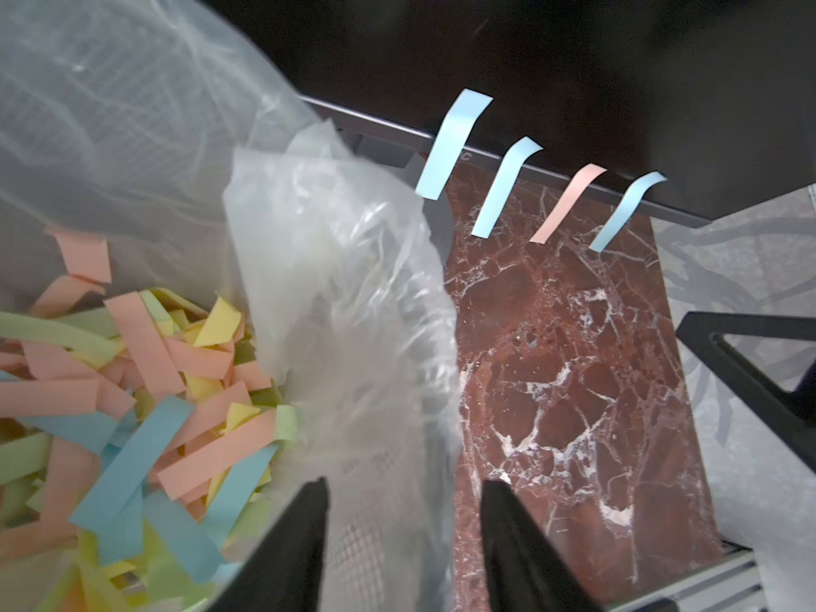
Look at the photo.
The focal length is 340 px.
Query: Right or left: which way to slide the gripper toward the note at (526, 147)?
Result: right
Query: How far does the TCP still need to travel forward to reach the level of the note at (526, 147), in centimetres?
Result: 20.1 centimetres
